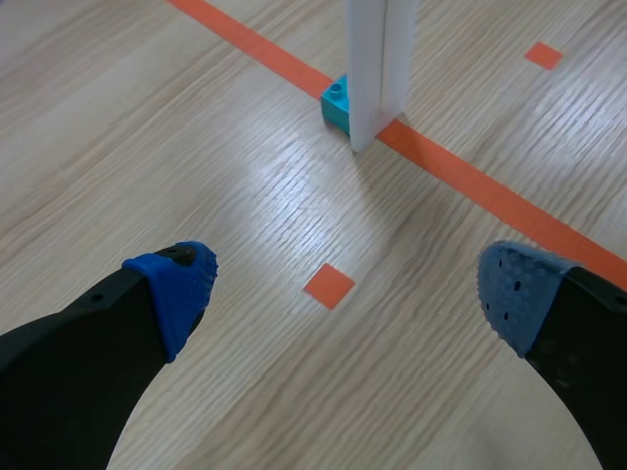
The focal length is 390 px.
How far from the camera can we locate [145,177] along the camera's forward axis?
243mm

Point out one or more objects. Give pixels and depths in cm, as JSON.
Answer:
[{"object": "small block", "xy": [336, 102], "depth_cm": 23.2}]

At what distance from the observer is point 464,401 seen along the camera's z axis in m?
0.18

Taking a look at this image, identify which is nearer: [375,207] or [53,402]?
[53,402]

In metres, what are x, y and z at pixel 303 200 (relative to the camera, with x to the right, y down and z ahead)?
(-0.008, -0.025, 0.227)

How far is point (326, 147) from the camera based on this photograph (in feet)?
0.79

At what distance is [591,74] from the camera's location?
0.25 metres

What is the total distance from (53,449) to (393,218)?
0.18m

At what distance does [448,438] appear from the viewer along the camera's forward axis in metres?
0.17

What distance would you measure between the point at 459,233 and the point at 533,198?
0.158 feet

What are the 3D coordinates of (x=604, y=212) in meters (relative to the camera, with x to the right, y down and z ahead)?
(0.158, -0.016, 0.209)

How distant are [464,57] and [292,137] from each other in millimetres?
131

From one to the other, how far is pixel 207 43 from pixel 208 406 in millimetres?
251

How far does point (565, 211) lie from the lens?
0.21m

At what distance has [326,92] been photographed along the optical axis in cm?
23.5

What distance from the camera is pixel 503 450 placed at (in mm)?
170

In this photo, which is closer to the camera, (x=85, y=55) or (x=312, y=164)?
(x=312, y=164)

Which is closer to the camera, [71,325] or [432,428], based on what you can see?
[71,325]
